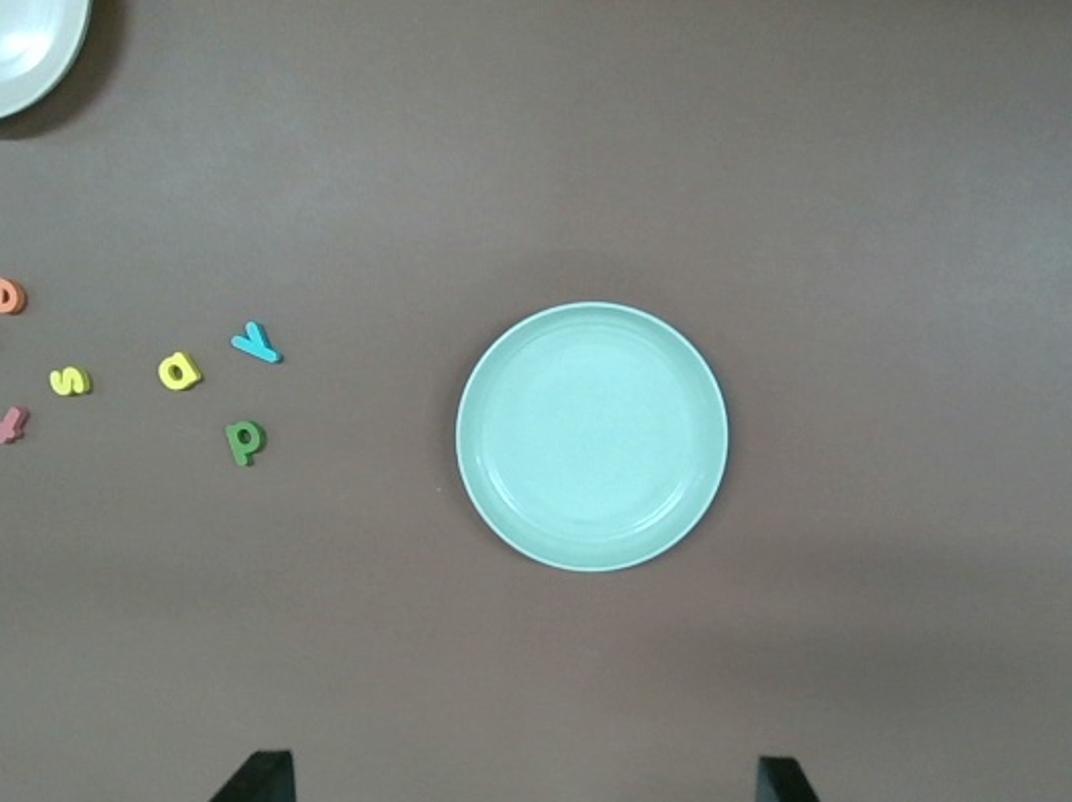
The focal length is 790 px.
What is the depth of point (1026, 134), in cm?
54.9
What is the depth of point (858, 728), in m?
0.640
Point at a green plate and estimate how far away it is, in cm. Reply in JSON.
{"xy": [590, 436], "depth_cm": 59.1}
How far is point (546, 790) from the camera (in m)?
0.655
